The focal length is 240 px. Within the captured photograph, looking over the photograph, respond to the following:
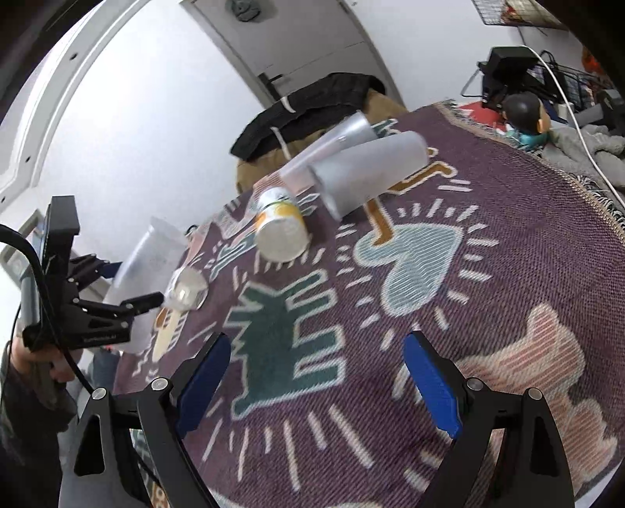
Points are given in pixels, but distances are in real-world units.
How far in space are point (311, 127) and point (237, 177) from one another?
0.922 ft

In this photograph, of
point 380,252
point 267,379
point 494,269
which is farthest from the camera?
point 380,252

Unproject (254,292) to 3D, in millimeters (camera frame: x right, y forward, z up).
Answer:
(-80, 305, -30)

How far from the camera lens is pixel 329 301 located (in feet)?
0.763

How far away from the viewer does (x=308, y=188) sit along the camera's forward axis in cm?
42.7

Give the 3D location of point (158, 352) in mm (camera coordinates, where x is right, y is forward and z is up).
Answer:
(-289, 351, -152)

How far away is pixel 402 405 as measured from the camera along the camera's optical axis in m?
0.135

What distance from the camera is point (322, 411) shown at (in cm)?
16.1

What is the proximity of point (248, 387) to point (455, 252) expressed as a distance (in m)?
0.233

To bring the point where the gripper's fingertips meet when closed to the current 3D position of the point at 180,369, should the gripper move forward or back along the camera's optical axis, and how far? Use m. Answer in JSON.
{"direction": "back", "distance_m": 0.051}

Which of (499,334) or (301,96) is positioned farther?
(301,96)

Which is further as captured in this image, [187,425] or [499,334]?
[499,334]

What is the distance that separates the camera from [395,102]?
0.484 m

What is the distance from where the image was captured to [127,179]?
147.0 centimetres

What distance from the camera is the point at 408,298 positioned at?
0.188m

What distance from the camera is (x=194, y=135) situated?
138.6cm

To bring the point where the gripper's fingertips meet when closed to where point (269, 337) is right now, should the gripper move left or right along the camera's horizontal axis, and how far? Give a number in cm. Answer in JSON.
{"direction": "left", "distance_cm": 5.0}

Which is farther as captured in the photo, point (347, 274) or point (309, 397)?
point (347, 274)

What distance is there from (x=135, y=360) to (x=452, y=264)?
1.807 ft

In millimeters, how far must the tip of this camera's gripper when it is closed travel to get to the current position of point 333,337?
78

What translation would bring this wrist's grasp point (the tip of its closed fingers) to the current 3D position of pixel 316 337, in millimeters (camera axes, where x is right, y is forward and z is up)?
(-1, 82, -25)

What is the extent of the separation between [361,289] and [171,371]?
0.303 meters

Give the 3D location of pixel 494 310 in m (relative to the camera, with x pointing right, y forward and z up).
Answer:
(0.128, 0.136, -0.030)

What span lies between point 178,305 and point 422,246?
1.219 ft

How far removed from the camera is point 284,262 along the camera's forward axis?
1.026 ft

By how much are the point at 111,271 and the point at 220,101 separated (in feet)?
5.292

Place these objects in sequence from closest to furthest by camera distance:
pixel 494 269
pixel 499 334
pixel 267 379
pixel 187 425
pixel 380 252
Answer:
pixel 187 425 < pixel 499 334 < pixel 494 269 < pixel 267 379 < pixel 380 252
